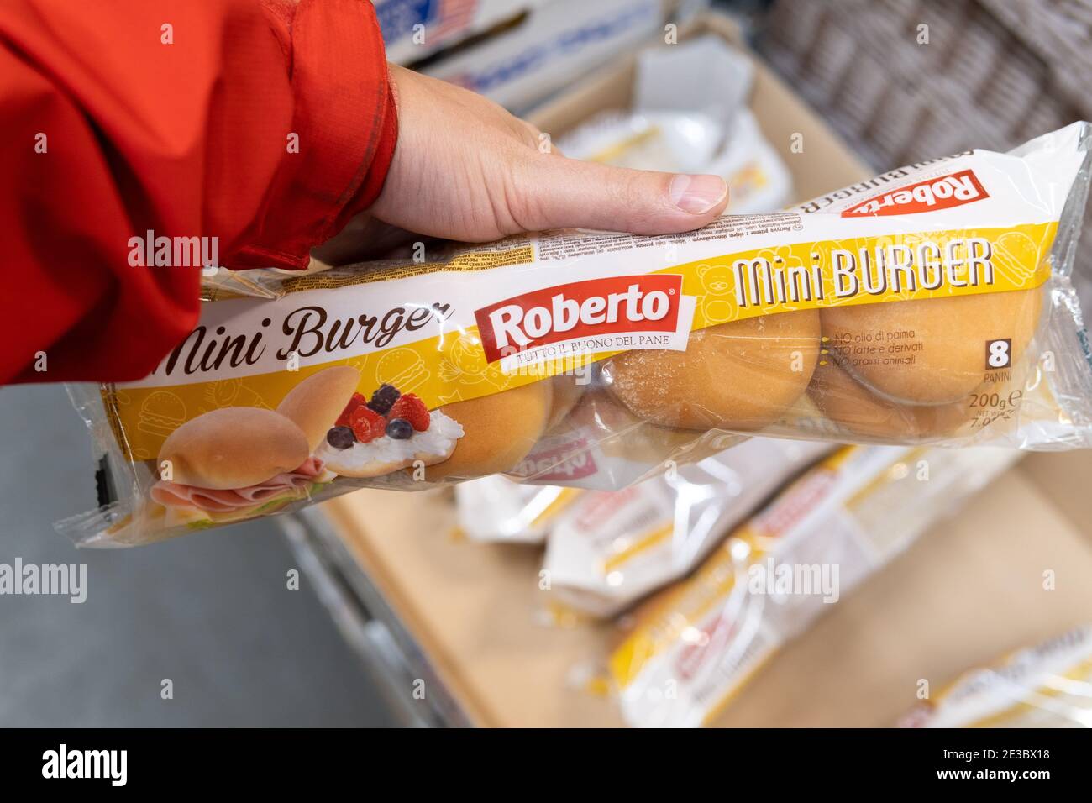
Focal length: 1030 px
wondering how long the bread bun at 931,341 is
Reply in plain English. Best guess, 6.7 centimetres.
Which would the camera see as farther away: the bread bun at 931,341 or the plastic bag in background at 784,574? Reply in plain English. The farther one is the plastic bag in background.
